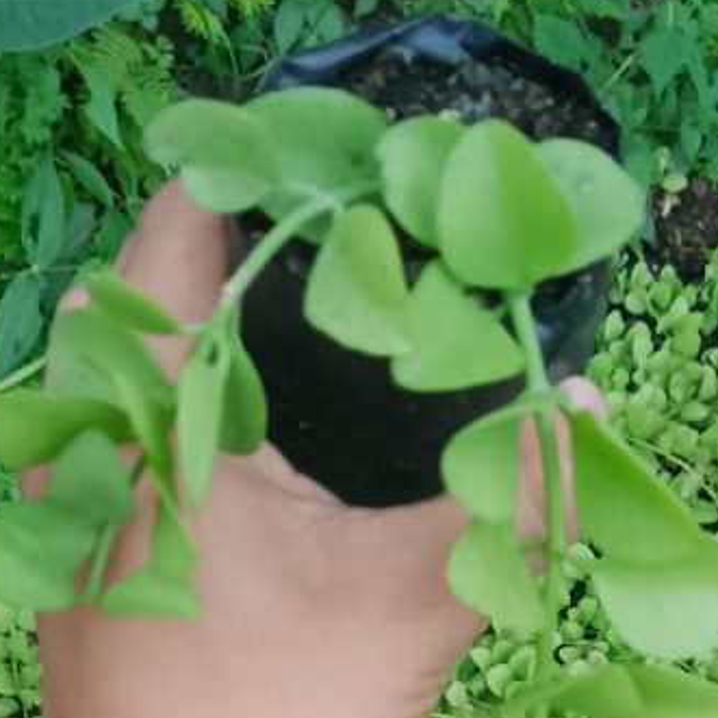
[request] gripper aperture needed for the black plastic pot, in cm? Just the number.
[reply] 8.1
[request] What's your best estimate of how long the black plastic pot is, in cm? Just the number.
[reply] 12.3
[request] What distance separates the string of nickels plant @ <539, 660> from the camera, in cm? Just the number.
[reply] 49.9
